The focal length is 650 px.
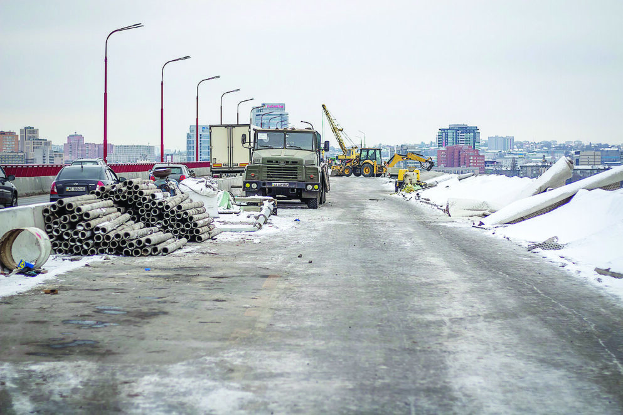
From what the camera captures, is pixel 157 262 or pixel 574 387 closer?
pixel 574 387

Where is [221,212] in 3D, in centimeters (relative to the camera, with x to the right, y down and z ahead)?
(-273, 16, 1989)

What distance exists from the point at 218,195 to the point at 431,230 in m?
7.01

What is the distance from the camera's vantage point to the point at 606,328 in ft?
21.5

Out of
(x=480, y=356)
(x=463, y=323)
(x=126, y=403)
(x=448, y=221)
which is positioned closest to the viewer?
(x=126, y=403)

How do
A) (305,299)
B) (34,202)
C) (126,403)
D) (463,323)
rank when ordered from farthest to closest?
(34,202), (305,299), (463,323), (126,403)

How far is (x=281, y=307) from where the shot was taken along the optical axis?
7.44 m

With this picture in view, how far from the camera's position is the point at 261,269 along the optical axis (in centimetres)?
1041

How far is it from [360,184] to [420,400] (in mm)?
49403

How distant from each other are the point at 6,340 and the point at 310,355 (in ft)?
9.08

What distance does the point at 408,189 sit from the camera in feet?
133

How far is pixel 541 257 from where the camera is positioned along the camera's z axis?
480 inches

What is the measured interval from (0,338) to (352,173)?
239ft

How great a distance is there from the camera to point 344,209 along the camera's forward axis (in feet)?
82.6

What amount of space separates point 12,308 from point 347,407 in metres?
4.79

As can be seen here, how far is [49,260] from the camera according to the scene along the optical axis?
11062 mm

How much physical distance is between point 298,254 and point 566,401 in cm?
794

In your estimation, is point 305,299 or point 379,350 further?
point 305,299

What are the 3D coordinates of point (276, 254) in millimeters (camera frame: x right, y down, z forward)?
(-654, 882, 12156)

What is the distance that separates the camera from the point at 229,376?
4.84m

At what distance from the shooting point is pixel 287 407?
13.8 ft

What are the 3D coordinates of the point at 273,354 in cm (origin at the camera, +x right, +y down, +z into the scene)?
(-32, 123, 546)

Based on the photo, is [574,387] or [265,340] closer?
[574,387]
